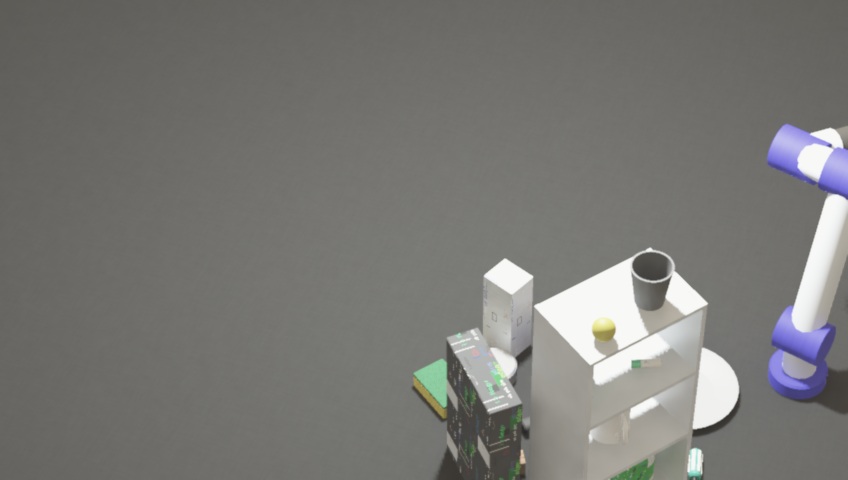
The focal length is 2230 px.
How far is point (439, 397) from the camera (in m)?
4.070
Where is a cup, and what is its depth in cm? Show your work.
Pixel: (651, 279)
Opposite edges: (652, 250), (652, 310)
Apparent size = 310 − 250 = 60 px
Physical size ≈ 9.6 cm
Distance = focal length × physical size ÷ apparent size = 2230 × 9.6 ÷ 60 = 356.8 cm
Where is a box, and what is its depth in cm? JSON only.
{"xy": [481, 411], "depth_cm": 374.4}
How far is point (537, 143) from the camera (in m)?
4.593
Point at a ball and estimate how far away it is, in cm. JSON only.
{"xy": [603, 329], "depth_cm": 352.2}
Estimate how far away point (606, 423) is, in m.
3.777
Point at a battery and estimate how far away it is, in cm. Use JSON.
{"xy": [645, 363], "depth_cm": 371.4}
